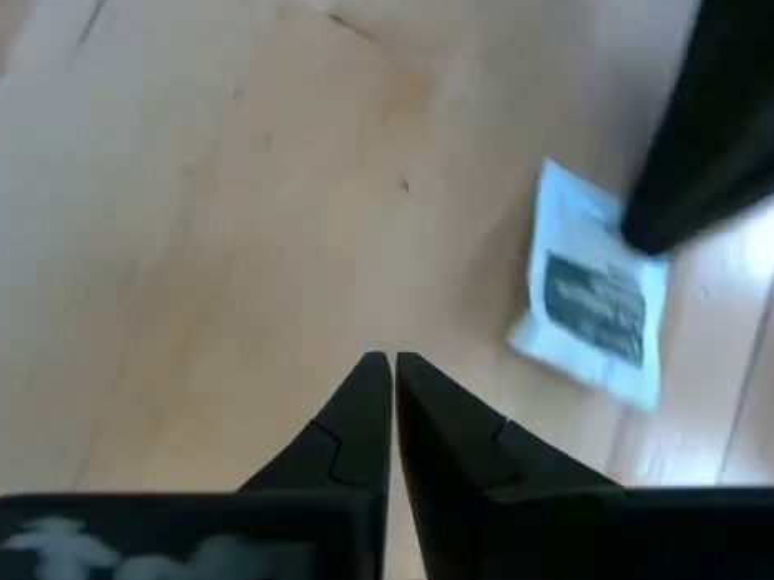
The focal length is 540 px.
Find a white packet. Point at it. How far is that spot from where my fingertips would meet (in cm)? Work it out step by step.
Where the fingertips would meet: pixel (405, 384), depth ≈ 10.9 cm
White packet: pixel (585, 328), depth ≈ 14.9 cm
Forward = object depth - fingertip depth = 14.9 - 10.9 = 4.0 cm
Right of the fingertips ≈ 5.4 cm
Down from the fingertips ≈ -0.8 cm
Distance = √(forward² + right² + down²) = √(4.0² + 5.4² + (-0.8)²) = 6.8 cm
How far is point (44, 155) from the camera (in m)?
0.112
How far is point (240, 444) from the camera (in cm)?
12.3
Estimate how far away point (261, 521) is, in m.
0.035
